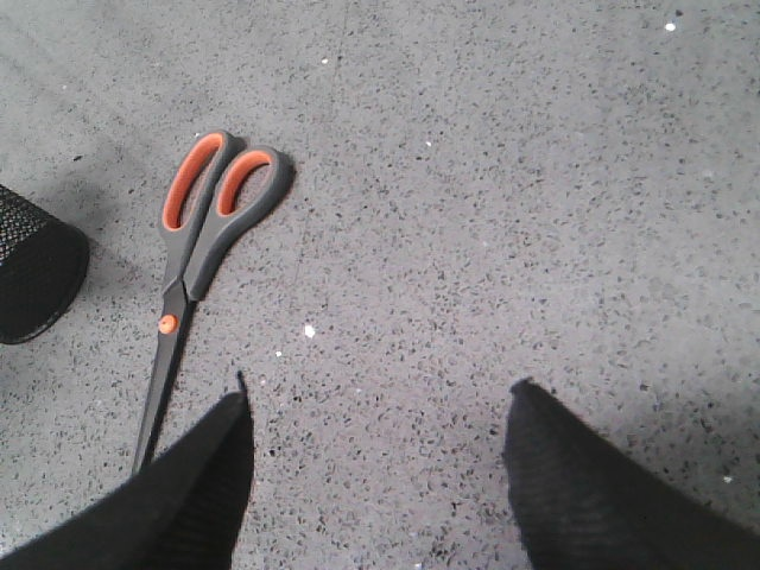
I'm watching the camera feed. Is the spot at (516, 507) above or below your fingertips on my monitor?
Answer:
The spot at (516, 507) appears below the fingertips in the camera image.
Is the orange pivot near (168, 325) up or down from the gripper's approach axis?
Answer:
It's down.
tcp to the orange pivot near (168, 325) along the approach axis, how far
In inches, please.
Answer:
Approximately 6.8 inches.
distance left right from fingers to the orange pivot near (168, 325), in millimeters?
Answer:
Probably 109 millimeters left.
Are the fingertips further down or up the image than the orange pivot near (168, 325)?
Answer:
The fingertips are further down in the image.
